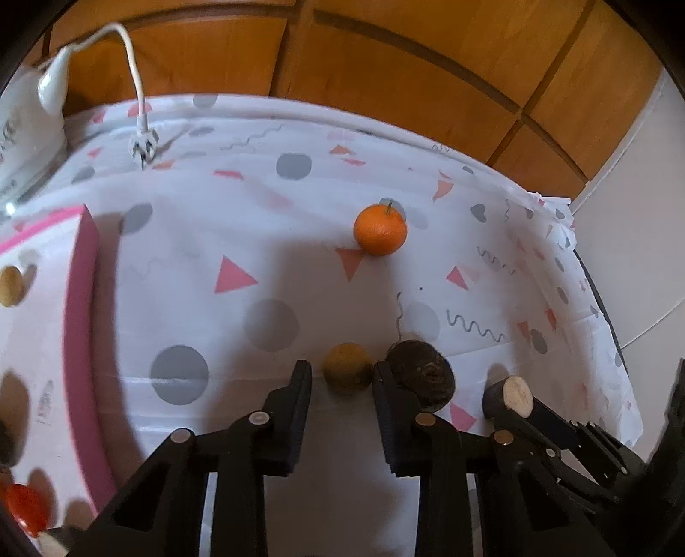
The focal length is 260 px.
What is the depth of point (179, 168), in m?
0.168
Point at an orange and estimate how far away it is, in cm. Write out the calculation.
Pixel: (379, 225)
Endpoints: (358, 244), (401, 215)
Span in pixels = √((401 − 358)² + (244 − 215)²) = 52 px
Real span ≈ 3.8 cm
Distance from the camera = focal length × real span / span in pixels = 260 × 3.8 / 52 = 19.0 cm
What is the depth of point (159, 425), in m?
0.090
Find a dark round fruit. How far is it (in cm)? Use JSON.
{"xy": [422, 370], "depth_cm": 13.2}
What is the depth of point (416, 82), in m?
0.260
